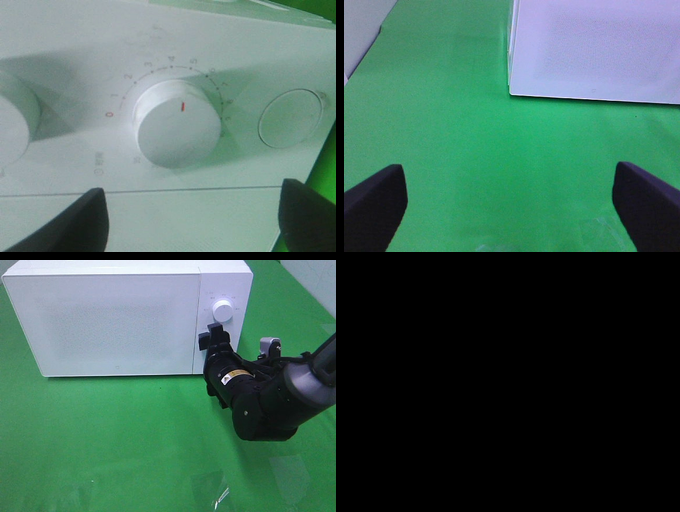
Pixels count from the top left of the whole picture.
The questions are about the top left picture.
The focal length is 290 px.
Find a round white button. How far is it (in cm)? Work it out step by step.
Position in the image: (290, 118)
Edge pixels: (267, 144), (313, 92)
Size in the image = sqrt((313 - 267)**2 + (144 - 92)**2) = 69 px
Real size ~ 3.4 cm
Depth = focal length * real size / size in the image = 290 * 3.4 / 69 = 14.3 cm
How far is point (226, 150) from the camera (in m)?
0.151
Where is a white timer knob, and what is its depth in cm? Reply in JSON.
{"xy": [177, 123], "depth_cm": 11.9}
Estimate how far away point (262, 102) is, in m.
0.140
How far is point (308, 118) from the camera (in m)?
0.151
